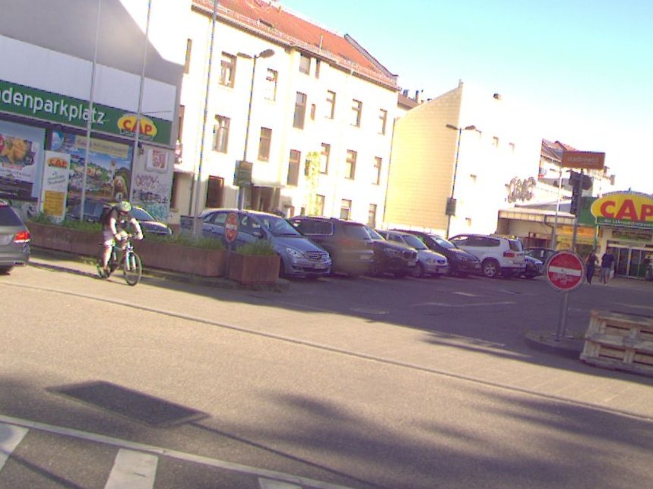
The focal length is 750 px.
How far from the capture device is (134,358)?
8775 mm

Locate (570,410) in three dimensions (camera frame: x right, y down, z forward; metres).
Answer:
(2.77, 1.83, 8.20)

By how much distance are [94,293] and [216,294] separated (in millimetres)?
2293

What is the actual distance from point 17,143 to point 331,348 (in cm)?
2226

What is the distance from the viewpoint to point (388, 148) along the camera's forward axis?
56.6 m

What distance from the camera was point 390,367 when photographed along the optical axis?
33.5 feet

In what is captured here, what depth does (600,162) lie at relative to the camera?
12.3m

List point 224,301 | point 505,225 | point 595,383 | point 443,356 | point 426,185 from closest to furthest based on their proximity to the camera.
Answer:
1. point 595,383
2. point 443,356
3. point 224,301
4. point 426,185
5. point 505,225

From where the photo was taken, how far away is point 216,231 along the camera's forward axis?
20.6 meters

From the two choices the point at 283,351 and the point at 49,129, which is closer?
the point at 283,351

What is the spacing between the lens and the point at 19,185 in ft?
97.7

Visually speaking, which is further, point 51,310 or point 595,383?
point 51,310

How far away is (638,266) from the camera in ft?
175

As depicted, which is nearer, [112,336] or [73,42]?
[112,336]

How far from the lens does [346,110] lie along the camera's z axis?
52418mm

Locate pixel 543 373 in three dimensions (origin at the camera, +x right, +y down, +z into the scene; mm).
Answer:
(3086, 1760, 10280)

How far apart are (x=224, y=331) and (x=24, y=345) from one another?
144 inches

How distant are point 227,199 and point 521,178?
89.5 ft

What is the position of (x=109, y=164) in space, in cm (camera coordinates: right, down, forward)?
(-871, -315, 3263)

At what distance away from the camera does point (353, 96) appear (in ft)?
173

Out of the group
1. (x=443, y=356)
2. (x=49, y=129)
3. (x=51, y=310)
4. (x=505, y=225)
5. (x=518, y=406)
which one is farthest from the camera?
(x=505, y=225)

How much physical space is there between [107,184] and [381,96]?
1075 inches

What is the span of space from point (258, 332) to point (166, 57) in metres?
24.8
